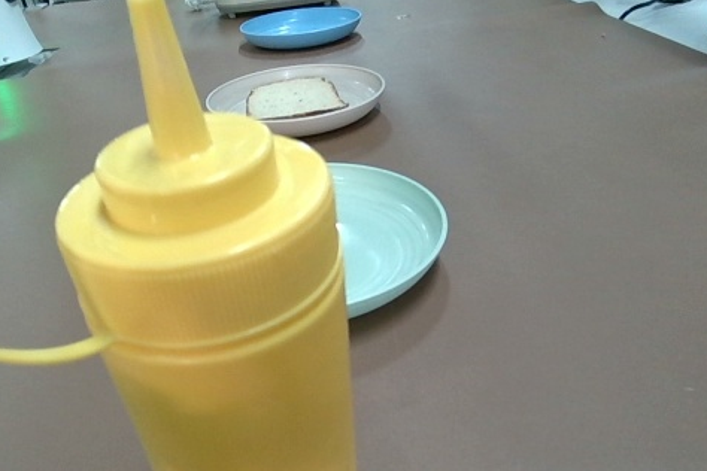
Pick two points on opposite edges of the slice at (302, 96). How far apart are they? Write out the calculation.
True size ≈ 10.0 cm
Endpoints: (247, 105), (335, 91)
Size in the image = sqrt((335 - 247)^2 + (105 - 91)^2) = 89 px
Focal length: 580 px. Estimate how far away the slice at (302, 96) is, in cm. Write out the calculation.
Distance from the camera = focal length * true size / size in the image = 580 * 10.0 / 89 = 65.2 cm
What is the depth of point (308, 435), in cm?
14.8
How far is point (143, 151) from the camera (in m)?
0.123
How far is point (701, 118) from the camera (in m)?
0.529
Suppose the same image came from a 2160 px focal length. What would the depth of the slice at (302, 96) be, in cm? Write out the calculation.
Distance from the camera = focal length * true size / size in the image = 2160 * 10.0 / 89 = 242.7 cm
